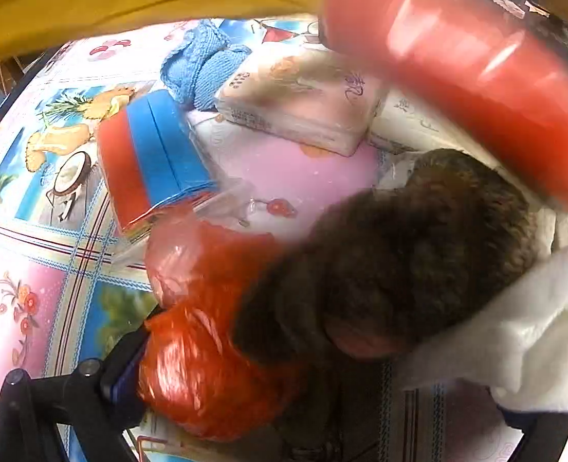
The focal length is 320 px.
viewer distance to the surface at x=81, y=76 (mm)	214
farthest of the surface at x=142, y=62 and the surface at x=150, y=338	surface at x=142, y=62
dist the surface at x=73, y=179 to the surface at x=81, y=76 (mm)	129
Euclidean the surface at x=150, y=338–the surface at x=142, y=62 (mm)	230
